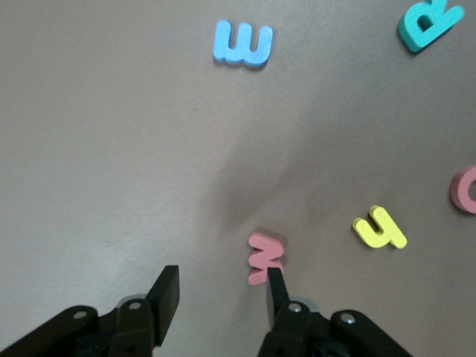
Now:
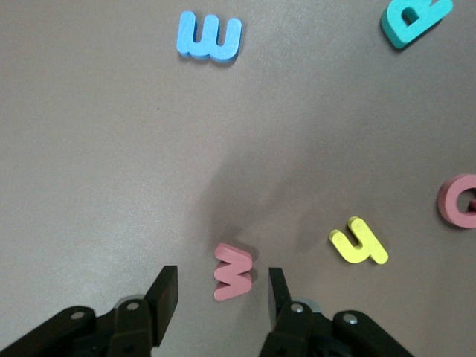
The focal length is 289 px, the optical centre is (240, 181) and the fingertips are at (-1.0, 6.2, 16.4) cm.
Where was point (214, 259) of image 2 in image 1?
[247, 247]
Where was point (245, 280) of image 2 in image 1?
[277, 265]
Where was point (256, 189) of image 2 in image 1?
[285, 181]
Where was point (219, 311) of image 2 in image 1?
[253, 294]
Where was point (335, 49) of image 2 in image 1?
[356, 53]
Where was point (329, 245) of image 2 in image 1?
[352, 232]
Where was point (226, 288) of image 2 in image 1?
[259, 273]
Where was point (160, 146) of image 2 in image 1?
[195, 143]
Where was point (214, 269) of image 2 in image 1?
[248, 256]
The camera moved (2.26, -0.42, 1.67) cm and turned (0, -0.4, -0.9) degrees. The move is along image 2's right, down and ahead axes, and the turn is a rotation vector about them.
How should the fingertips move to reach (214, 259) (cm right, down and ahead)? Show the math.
Match in image 1: (247, 247)
Lens distortion: small
Without the rotation = (247, 247) rotated by (0, 0.4, 0.9) degrees = (248, 247)
Shift in x = 248 - 214 = 34 px
Pixels from centre = 248 - 240 = 8 px
Depth = (focal length * move right - pixels from centre * move ahead) / shift = (289 * 2.26 - 8 * 1.67) / 34 = (653.14 - 13.36) / 34 = 639.78 / 34 = 18.8 cm
Right of the camera = (x - centre x) * depth / focal length = (214 - 240) * 18.8 / 289 = -1.7 cm
Down from the camera = (y - centre y) * depth / focal length = (259 - 181) * 18.8 / 289 = 5.1 cm
Offset = (right, down, depth) - fingertips = (-1.7, 5.1, 18.8) - (-1.0, 6.2, 16.4) = (-0.7, -1.1, 2.4) cm
If I closed now, would that point be between the fingertips? no
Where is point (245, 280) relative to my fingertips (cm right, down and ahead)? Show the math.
Match in image 1: (277, 265)
Lens distortion: small
Without the rotation = (277, 265) rotated by (0, 0.4, 0.9) degrees = (278, 266)
Shift in x = 278 - 245 = 33 px
Pixels from centre = 278 - 240 = 38 px
Depth = (focal length * move right - pixels from centre * move ahead) / shift = (289 * 2.26 - 38 * 1.67) / 33 = (653.14 - 63.46) / 33 = 589.68 / 33 = 17.9 cm
Right of the camera = (x - centre x) * depth / focal length = (245 - 240) * 17.9 / 289 = 0.3 cm
Down from the camera = (y - centre y) * depth / focal length = (280 - 181) * 17.9 / 289 = 6.1 cm
Offset = (right, down, depth) - fingertips = (0.3, 6.1, 17.9) - (-1.0, 6.2, 16.4) = (1.3, -0.1, 1.5) cm
If I closed now, would that point be between the fingertips? maybe
